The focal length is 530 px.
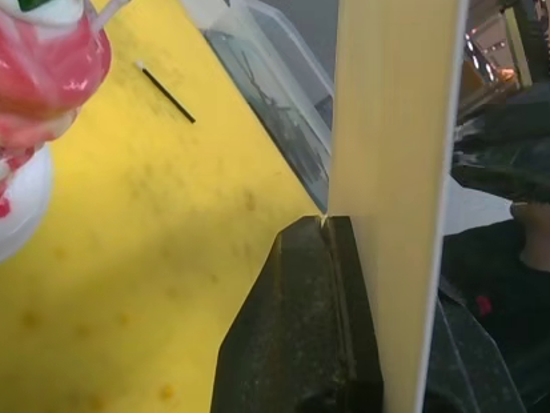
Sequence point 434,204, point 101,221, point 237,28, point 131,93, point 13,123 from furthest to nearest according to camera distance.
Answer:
point 237,28 > point 131,93 > point 101,221 > point 13,123 > point 434,204

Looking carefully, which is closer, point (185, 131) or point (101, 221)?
point (101, 221)

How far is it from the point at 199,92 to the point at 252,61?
0.113 m

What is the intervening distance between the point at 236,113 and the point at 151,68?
0.267 feet

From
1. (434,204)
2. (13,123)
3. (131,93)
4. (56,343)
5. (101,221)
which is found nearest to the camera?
(434,204)

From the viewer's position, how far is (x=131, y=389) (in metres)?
0.175

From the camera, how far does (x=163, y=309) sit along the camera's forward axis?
208mm

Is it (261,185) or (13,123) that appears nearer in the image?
(13,123)

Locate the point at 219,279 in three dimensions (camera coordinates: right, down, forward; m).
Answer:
(-0.026, 0.034, 0.250)

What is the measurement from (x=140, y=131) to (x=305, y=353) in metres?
0.226

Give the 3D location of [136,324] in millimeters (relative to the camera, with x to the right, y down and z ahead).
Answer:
(-50, 43, 194)

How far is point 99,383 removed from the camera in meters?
0.167

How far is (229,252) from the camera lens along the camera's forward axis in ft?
0.891

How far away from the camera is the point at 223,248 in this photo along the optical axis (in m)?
0.268

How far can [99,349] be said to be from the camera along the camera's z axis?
17.4 cm

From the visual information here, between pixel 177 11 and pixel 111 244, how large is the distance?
254 millimetres

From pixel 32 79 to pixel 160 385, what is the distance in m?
0.113

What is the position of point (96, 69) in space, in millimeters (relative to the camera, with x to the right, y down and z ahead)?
(-48, -37, 142)

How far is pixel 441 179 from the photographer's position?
5.0cm

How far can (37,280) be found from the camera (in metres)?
0.171

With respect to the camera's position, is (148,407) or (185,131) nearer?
(148,407)

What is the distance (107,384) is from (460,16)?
158 mm

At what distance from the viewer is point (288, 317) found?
2.51 inches
